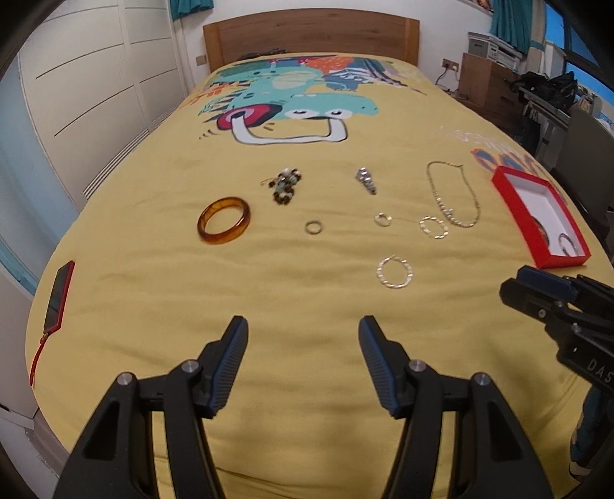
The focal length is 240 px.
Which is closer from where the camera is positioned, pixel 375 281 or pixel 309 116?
pixel 375 281

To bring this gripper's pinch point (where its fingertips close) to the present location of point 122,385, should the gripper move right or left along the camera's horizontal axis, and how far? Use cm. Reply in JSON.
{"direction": "left", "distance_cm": 6.5}

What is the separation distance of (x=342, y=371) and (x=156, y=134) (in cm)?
89.5

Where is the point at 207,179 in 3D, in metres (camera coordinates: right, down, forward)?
(-0.167, -0.137, 0.370)

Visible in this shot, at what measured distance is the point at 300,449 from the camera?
149 millimetres

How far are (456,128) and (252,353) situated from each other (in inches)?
28.50

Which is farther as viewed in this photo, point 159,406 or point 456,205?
point 456,205

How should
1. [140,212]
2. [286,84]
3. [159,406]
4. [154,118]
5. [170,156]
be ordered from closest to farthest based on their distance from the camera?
[159,406]
[140,212]
[170,156]
[286,84]
[154,118]

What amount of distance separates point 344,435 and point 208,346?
0.483 feet

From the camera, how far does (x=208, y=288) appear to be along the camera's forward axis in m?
0.245

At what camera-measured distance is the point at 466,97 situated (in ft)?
3.993

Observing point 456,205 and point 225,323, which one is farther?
point 456,205

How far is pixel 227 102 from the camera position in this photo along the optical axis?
664 millimetres

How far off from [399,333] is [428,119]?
620mm

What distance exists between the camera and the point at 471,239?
0.256m

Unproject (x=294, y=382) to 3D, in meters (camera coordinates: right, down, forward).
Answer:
(-0.008, 0.108, 0.185)

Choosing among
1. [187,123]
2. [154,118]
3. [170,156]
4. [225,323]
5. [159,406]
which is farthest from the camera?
[154,118]

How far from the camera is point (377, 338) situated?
0.314 feet

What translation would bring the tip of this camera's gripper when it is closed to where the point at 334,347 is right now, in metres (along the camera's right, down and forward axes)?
(0.028, 0.046, 0.070)

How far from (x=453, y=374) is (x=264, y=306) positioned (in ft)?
0.648

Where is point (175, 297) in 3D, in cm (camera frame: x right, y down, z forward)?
(-14.8, 4.4, 24.0)

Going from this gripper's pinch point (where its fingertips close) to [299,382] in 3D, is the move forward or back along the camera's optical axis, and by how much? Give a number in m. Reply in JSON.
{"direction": "forward", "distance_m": 0.054}

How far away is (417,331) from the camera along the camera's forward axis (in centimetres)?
20.0

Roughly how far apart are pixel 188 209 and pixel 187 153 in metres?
0.225

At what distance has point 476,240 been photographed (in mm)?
254

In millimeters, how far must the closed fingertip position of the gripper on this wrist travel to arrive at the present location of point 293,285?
111

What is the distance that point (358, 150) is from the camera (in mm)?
382
